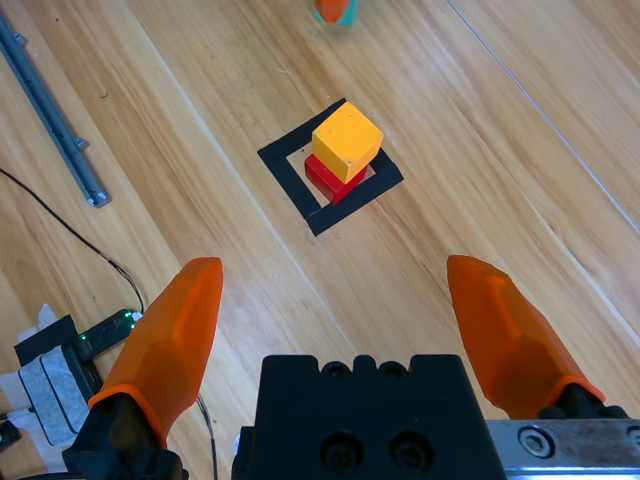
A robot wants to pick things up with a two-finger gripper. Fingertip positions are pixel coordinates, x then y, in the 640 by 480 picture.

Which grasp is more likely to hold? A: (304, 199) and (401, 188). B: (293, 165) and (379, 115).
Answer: B

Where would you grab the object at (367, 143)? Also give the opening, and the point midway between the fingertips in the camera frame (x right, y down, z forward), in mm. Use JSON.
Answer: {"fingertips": [[301, 122], [386, 183]], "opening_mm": 89, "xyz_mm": [20, -80, 329]}

